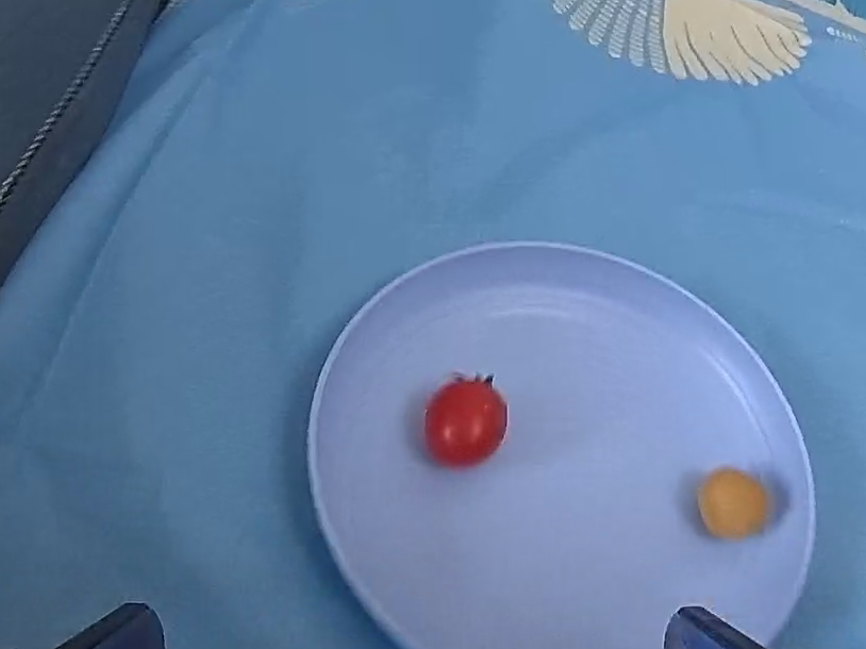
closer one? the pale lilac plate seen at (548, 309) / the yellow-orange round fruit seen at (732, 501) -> The yellow-orange round fruit
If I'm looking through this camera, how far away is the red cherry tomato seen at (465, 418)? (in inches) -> 11.1 inches
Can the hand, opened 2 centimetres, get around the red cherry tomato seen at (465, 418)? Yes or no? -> No
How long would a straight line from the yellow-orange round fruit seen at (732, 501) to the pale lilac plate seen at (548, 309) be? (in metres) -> 0.111 metres
